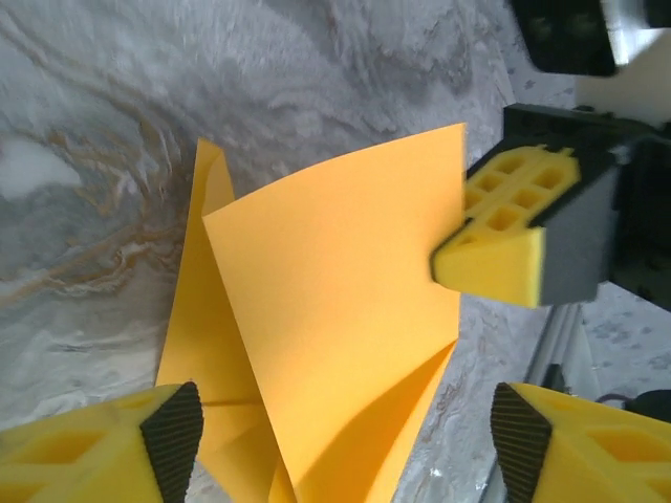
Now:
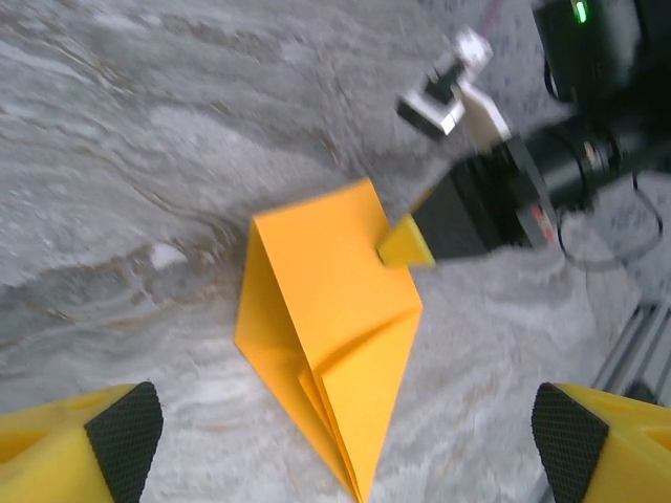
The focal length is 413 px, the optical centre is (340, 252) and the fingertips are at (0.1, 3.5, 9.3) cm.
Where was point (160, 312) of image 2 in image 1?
[14, 299]
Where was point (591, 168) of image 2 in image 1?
out of view
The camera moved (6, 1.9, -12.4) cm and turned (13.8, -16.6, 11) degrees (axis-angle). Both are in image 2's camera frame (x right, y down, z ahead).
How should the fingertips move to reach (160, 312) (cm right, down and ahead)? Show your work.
Match in image 1: (14, 299)
Lens distortion: small
With the camera's turn undone = (14, 299) rotated by (-13.8, 16.6, -11) degrees = (182, 435)
Disparity in y = 435 - 312 = 123 px
Pixels from centre = 435 - 252 = 183 px
Depth = (focal length × move down - pixels from centre × move ahead) / disparity = (413 × 1.9 - 183 × (-12.4)) / 123 = (784.7 - (-2269.2)) / 123 = 3053.9 / 123 = 24.8 cm
Right of the camera = (x - centre x) × depth / focal length = (160 - 340) × 24.8 / 413 = -10.8 cm
Down from the camera = (y - centre y) × depth / focal length = (312 - 252) × 24.8 / 413 = 3.6 cm
Offset = (right, down, depth) - fingertips = (-10.8, 3.6, 24.8) - (0.1, 3.5, 9.3) = (-10.9, 0.1, 15.5) cm
Would closing now pinch that exact spot? no
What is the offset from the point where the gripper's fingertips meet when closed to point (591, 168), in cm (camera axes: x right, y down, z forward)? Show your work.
Match in image 1: out of view, so can't triangulate
Depth by eye ≈ 24.8 cm
Right of the camera ≈ 15.3 cm
Down from the camera ≈ -5.1 cm
Offset = (right, down, depth) - fingertips = (15.3, -5.1, 24.8) - (0.1, 3.5, 9.3) = (15.2, -8.6, 15.5) cm
Would closing now pinch that exact spot? no
